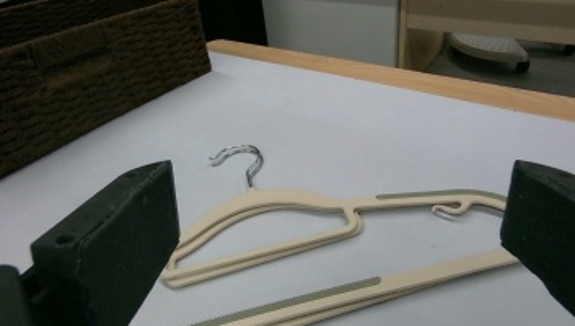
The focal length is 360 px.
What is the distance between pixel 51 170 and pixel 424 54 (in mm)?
1694

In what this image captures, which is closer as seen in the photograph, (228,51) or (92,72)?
(92,72)

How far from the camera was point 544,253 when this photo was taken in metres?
0.078

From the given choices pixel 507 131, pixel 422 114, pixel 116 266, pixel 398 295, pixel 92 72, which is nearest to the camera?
pixel 116 266

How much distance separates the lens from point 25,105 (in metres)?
0.395

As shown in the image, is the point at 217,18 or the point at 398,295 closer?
the point at 398,295

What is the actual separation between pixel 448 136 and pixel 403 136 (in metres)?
0.045

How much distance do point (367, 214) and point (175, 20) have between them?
0.385 m

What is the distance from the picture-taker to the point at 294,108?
44.3 centimetres

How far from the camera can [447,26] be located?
1.347 meters

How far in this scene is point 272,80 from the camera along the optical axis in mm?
514

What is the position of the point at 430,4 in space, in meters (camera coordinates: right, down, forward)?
(0.563, -0.624, 1.335)

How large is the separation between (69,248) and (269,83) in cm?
46.7

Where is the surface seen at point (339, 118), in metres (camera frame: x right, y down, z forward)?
(0.061, -0.052, 0.410)

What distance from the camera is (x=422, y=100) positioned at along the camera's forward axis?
416 millimetres

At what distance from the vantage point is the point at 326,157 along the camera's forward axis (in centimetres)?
35.6

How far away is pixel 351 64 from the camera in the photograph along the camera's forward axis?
57.2cm

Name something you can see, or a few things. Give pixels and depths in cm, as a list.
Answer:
- basket (69,61): 41.5 cm
